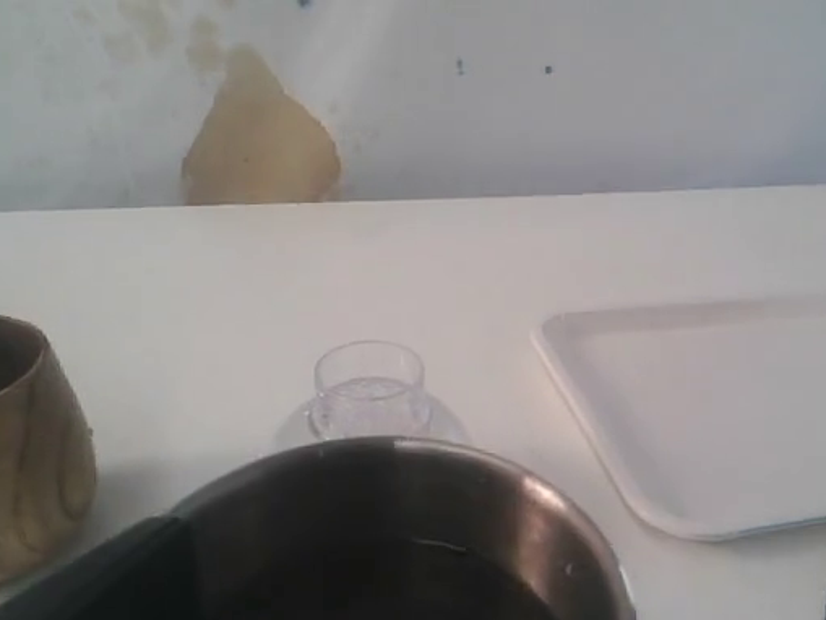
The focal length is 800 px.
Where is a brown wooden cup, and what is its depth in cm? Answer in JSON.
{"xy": [26, 448], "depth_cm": 26.3}
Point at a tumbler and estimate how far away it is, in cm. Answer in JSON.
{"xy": [370, 390], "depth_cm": 29.0}
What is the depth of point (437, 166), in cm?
64.9
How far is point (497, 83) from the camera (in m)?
0.625
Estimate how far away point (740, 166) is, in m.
0.727
